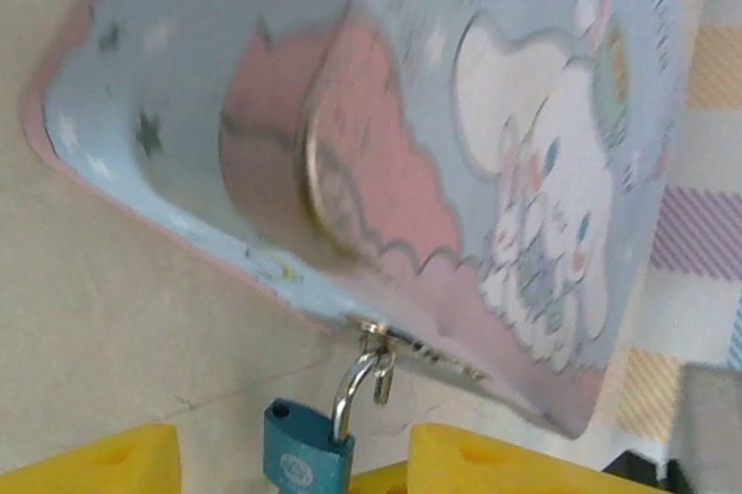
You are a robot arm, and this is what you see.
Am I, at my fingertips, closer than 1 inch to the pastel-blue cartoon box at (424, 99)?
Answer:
no
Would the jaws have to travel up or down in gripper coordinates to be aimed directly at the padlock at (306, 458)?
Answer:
Move the gripper down.
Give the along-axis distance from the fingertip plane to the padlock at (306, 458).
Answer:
4.7 centimetres more.
